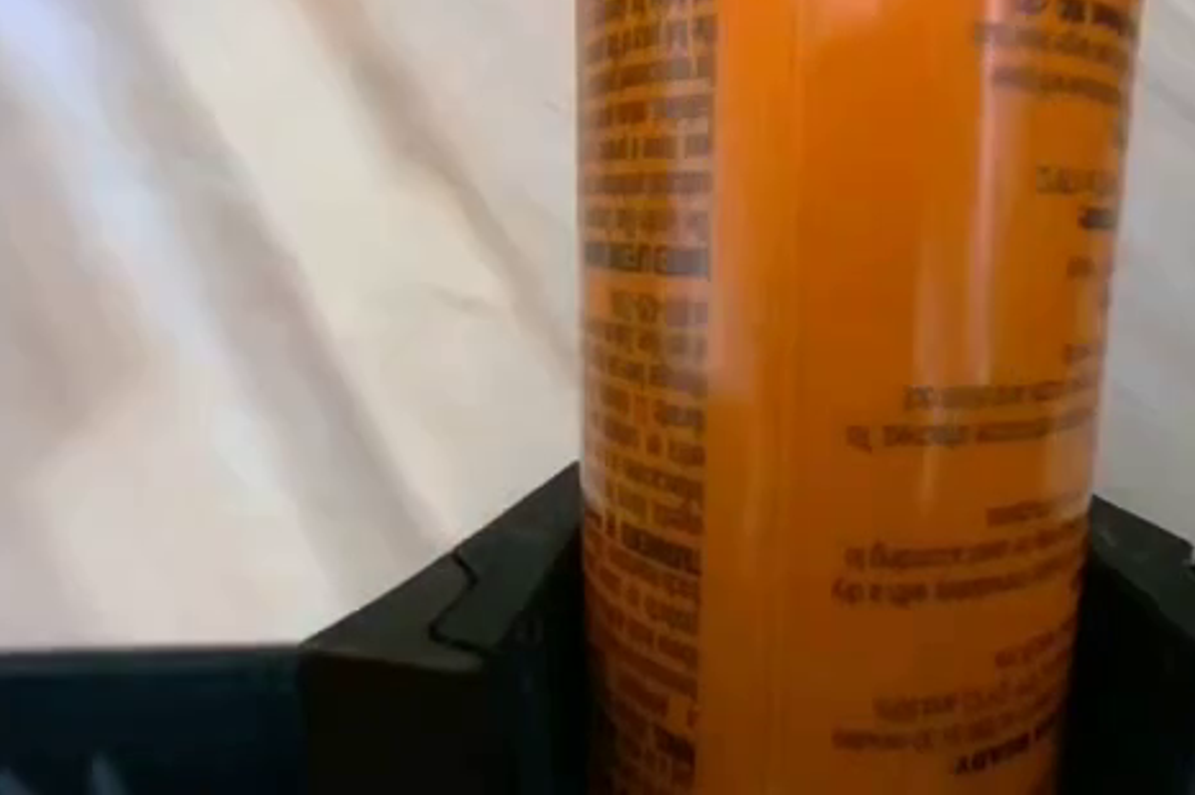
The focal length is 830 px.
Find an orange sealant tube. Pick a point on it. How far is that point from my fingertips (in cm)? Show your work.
Where the fingertips would meet: pixel (793, 479), depth ≈ 10.9 cm
Orange sealant tube: pixel (857, 26), depth ≈ 5.7 cm
Forward = object depth - fingertip depth = 5.7 - 10.9 = -5.2 cm
Right of the fingertips ≈ 0.0 cm
Down from the fingertips ≈ -4.0 cm
Straight-line distance = √(forward² + right² + down²) = √((-5.2)² + 0.0² + (-4.0)²) = 6.6 cm
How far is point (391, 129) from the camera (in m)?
0.175
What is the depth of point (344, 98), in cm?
17.8
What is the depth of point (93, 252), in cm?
19.6
